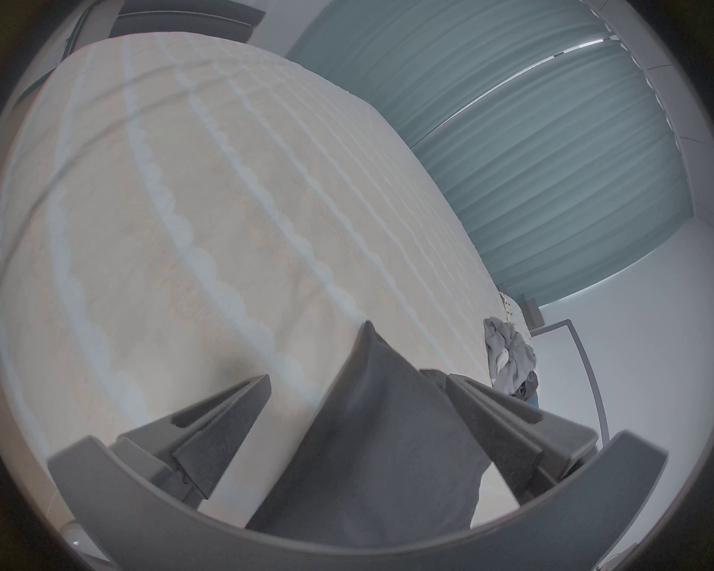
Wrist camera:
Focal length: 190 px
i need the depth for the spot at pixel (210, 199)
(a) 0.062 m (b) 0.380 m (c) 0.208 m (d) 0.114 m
d
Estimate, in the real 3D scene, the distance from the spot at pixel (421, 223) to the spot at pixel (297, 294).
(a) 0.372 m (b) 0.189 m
a
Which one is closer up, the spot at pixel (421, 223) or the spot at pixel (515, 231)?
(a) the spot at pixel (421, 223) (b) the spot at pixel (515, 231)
a
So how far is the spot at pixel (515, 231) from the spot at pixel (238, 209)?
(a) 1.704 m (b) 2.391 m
a
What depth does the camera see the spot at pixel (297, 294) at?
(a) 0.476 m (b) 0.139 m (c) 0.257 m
b
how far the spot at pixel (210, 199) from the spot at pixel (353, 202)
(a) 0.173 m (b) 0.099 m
a
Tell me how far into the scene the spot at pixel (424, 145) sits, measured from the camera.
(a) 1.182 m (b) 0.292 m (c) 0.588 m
a
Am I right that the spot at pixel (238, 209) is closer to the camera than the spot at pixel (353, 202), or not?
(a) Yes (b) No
a
